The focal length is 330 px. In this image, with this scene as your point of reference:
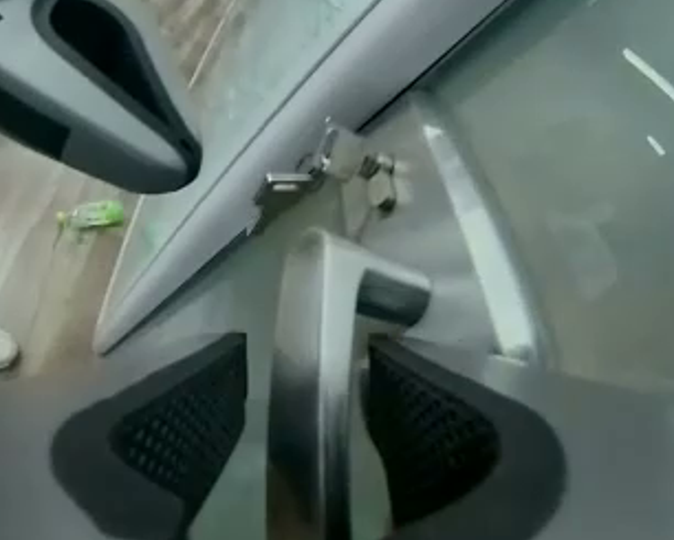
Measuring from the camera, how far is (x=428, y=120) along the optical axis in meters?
0.179

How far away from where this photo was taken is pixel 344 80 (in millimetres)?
192

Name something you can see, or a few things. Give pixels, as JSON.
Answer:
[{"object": "handle", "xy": [313, 281]}]

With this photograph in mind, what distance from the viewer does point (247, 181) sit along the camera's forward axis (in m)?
0.272

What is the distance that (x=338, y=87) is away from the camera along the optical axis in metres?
0.197

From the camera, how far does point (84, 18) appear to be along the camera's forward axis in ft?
0.292

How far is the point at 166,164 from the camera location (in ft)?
0.368

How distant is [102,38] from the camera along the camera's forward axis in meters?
0.098

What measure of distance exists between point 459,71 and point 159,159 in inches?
7.28

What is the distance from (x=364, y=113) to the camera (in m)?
0.214

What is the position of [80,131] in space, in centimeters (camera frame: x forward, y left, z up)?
(8.7, 8.8, 4.3)

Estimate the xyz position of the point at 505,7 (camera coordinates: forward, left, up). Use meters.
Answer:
(0.152, -0.110, 0.152)
